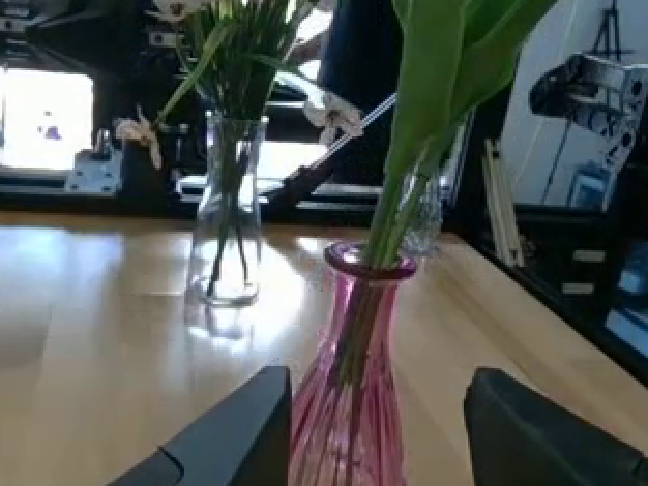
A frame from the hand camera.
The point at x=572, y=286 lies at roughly 0.881 meters from the camera.
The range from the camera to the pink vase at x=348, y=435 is 0.261 meters.
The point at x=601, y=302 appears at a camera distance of 0.902 meters.
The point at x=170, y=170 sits 0.702 meters from the camera.
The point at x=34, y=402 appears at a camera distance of 0.384 meters.
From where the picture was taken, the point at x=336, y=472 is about 0.265 meters away.
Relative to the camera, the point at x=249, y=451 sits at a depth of 0.070 meters.
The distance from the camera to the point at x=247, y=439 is 0.074 meters.
